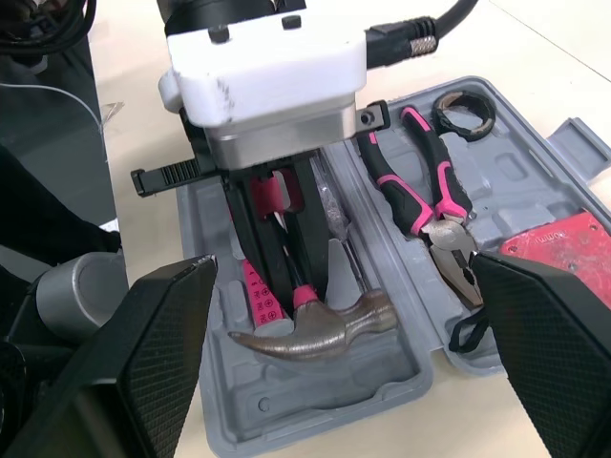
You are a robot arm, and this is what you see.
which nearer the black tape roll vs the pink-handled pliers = pink-handled pliers
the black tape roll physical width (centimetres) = 4.4
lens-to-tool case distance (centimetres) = 24.1
